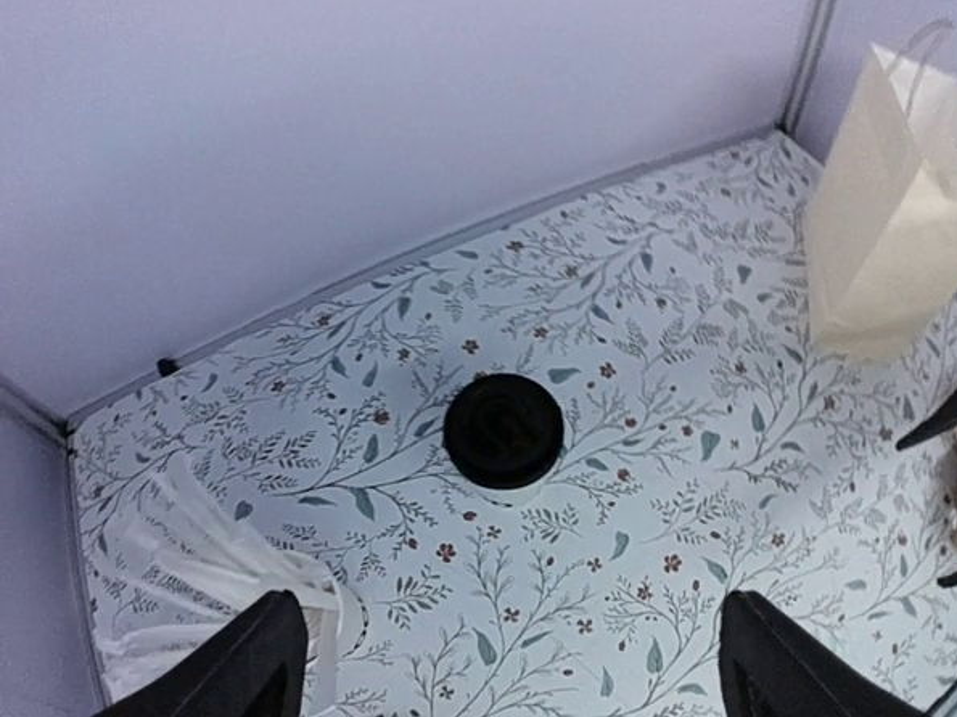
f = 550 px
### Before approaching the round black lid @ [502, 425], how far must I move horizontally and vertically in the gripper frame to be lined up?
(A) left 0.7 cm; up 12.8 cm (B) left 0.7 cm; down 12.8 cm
B

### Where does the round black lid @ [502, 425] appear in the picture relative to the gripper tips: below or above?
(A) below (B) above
B

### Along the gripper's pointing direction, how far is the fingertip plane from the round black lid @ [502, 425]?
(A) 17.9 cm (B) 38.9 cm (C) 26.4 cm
C

